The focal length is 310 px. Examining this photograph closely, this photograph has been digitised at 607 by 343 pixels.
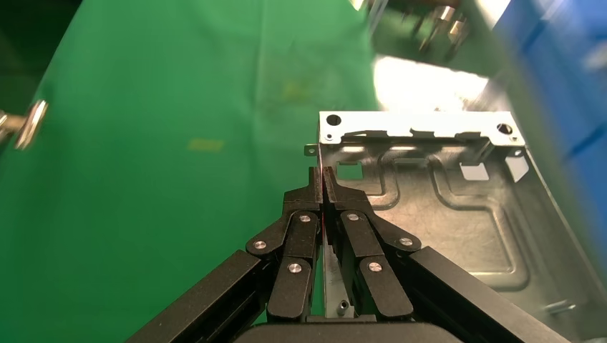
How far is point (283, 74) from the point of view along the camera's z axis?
0.58 metres

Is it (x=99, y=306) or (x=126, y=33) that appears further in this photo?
(x=126, y=33)

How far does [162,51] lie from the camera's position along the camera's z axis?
0.54 metres

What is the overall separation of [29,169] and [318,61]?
19.22 inches

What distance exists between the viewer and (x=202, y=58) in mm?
553

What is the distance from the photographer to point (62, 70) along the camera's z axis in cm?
47.7

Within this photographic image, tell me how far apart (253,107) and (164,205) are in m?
0.22

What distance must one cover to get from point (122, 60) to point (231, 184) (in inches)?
11.37

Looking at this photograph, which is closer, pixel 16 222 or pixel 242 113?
pixel 16 222

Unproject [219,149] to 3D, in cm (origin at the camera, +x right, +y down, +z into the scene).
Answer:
(-13.1, -3.9, 47.5)

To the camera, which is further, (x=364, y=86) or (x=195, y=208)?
(x=364, y=86)

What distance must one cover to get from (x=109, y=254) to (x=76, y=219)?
0.06 m

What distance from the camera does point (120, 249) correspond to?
0.37m

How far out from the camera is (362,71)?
63.1 centimetres

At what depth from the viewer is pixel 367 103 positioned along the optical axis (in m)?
0.59

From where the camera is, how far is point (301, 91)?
22.45 inches

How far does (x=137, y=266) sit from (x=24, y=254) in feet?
0.40

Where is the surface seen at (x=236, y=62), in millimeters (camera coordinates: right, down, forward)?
(-125, -205, 566)

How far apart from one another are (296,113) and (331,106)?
0.233 feet

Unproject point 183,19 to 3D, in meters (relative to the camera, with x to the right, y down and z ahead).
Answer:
(-0.230, -0.293, 0.584)

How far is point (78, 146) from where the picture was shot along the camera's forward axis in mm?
422
